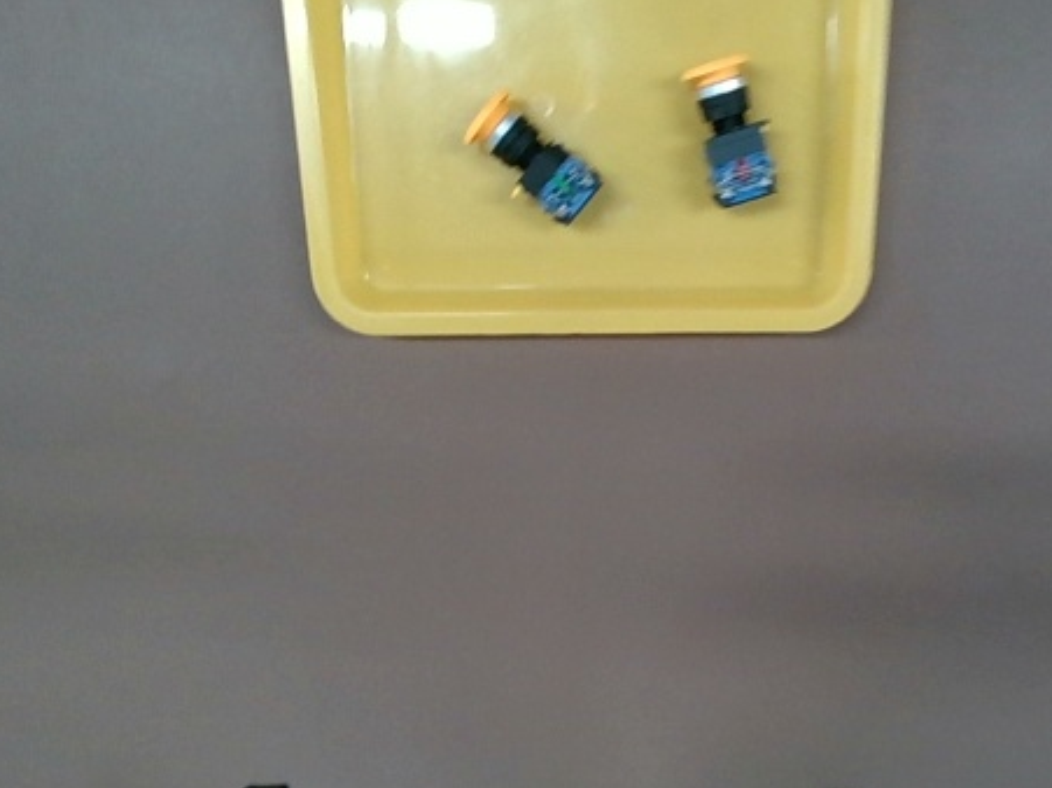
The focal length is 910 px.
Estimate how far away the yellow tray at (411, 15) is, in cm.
52.1
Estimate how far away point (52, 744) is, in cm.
67.5
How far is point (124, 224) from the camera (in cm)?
55.8
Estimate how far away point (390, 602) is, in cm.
63.4
